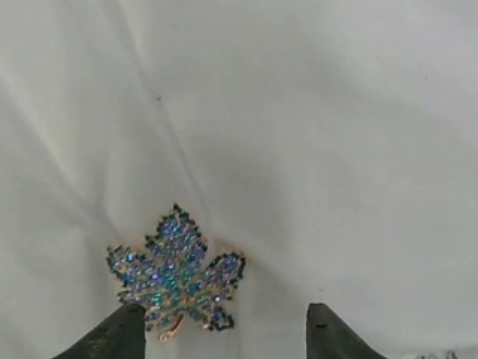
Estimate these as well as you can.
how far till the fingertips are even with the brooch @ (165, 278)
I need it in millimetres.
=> 23 mm.
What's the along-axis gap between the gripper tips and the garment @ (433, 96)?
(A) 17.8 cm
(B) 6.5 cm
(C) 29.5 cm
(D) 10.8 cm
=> B
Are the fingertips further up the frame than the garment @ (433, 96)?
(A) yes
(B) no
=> B
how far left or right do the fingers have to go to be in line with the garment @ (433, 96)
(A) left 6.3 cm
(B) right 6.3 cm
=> B
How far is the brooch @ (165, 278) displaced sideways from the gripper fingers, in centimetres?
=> Left 1.8 cm.
